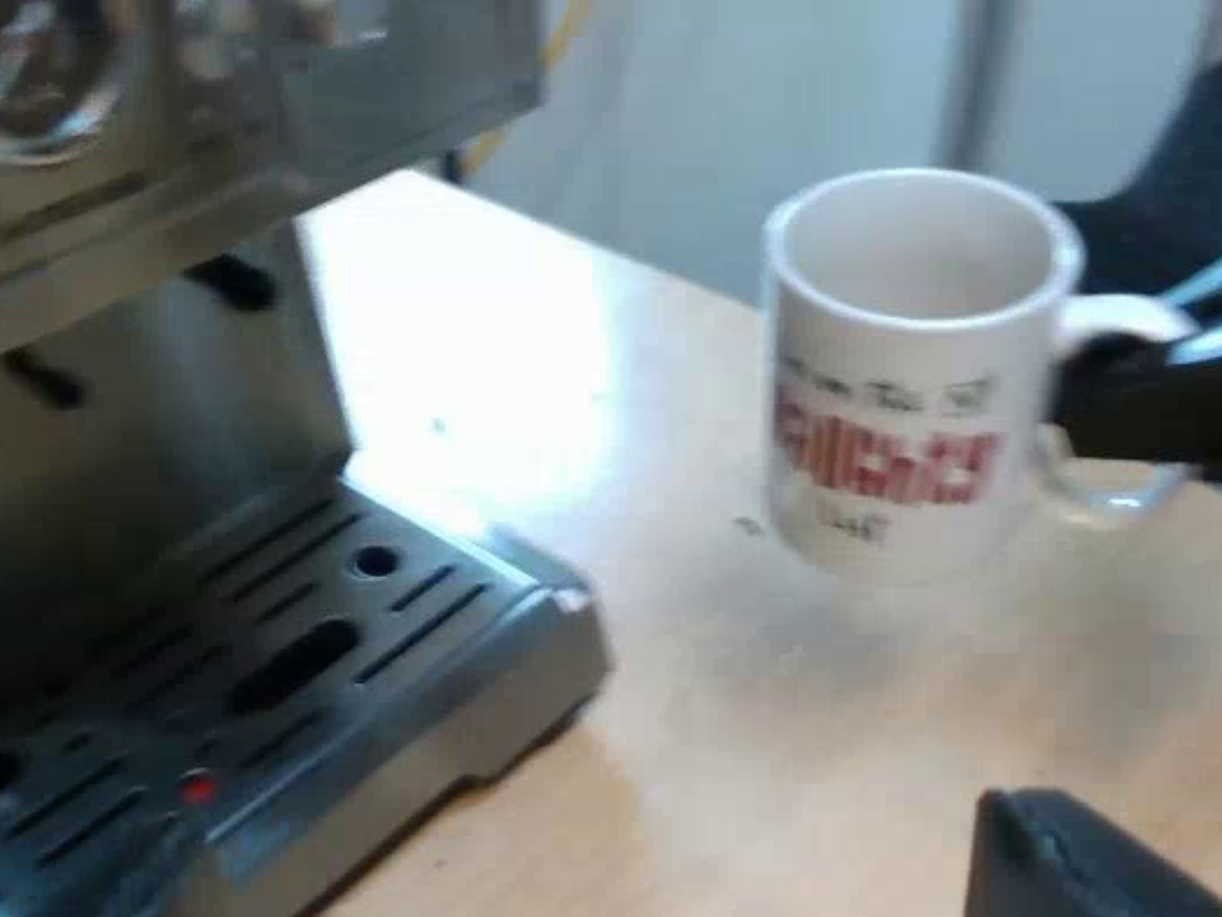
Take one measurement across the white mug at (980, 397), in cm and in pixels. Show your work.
True size ≈ 11.1 cm
Edges: (980, 178), (980, 561)
Size in the image = 561 − 178 = 383 px
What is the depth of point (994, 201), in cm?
40.9
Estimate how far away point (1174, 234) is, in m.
1.180
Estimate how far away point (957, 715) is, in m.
0.536
